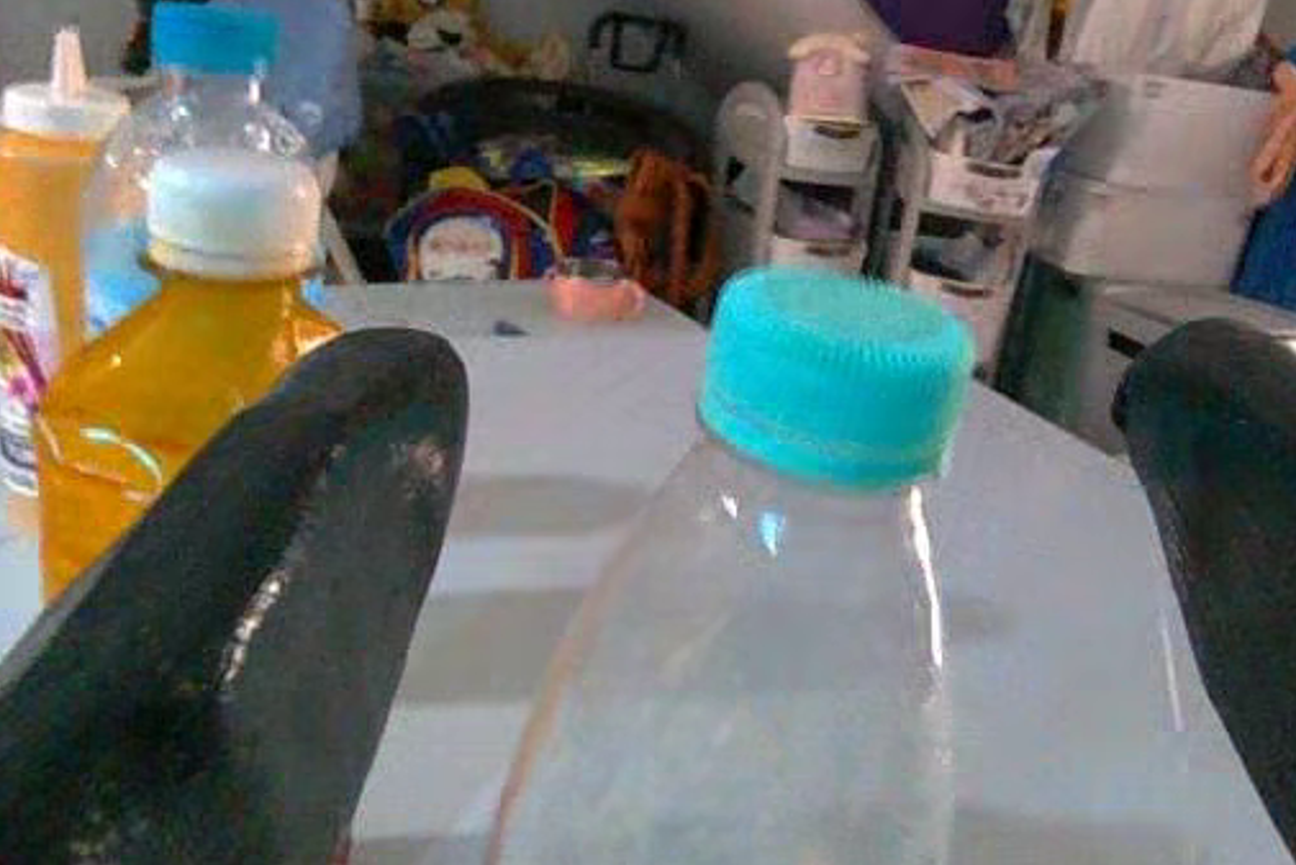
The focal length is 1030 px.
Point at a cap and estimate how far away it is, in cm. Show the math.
Location: (835, 378)
Opposite edges: (710, 358), (963, 402)
Apparent size = √((963 - 710)² + (402 - 358)²) = 257 px
Actual size ≈ 2.6 cm
Depth = focal length × actual size / apparent size = 1030 × 2.6 / 257 = 10.4 cm
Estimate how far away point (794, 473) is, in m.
0.104
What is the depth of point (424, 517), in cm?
8.6
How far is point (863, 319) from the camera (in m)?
0.105
